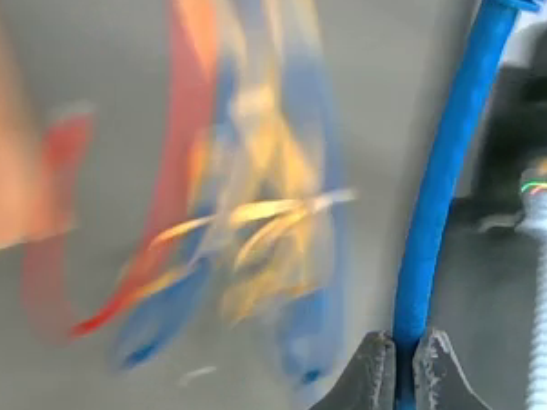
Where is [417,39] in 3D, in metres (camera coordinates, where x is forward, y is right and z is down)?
(0.720, 0.146, -0.169)

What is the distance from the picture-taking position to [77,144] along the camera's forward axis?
0.554m

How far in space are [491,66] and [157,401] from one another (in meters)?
0.425

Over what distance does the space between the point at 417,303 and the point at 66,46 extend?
0.515 meters

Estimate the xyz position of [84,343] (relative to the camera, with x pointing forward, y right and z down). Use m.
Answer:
(0.491, -0.123, 0.093)

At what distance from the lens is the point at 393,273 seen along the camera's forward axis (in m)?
0.587

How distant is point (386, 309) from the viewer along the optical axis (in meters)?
0.570

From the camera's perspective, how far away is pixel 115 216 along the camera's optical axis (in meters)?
0.538

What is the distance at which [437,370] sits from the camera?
0.373 ft

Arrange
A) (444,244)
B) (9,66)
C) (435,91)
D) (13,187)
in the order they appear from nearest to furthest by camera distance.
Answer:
1. (13,187)
2. (9,66)
3. (444,244)
4. (435,91)

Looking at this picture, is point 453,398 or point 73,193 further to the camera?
point 73,193

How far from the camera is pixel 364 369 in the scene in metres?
0.117

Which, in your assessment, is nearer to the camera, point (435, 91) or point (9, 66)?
point (9, 66)

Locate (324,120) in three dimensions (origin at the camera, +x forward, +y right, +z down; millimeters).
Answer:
(635, 46, -74)

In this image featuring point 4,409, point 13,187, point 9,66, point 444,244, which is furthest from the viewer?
point 444,244

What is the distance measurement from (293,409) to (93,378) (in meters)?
0.138

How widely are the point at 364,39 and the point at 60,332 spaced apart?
39.1 centimetres

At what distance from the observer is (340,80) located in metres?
0.662

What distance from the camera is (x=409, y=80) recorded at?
69.0 centimetres

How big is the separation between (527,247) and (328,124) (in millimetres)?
217

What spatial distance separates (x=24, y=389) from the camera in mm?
469

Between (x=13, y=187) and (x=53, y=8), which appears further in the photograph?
(x=53, y=8)

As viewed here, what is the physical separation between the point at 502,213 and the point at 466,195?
4.0cm
